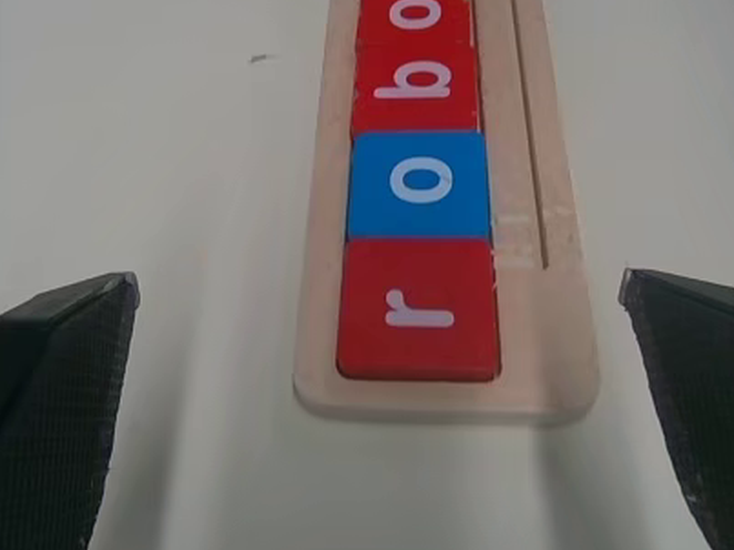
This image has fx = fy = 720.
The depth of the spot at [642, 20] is 7.5in.
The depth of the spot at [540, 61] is 7.0in.
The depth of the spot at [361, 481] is 5.2in.
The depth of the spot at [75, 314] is 3.3in.
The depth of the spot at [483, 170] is 6.1in.
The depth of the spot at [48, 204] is 6.9in.
